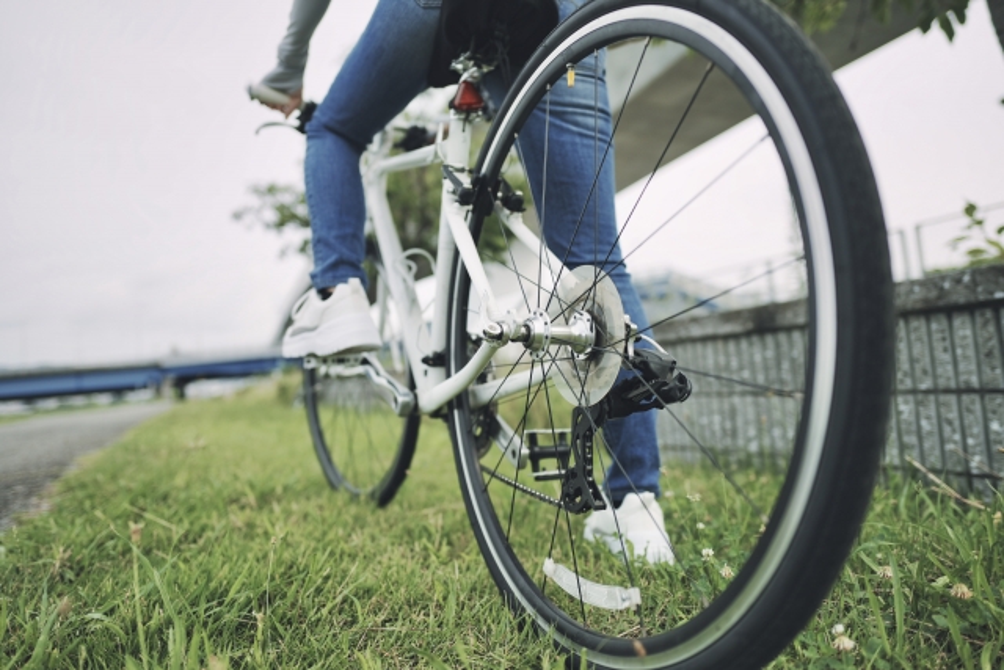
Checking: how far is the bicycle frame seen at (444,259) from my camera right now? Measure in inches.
51.3 in
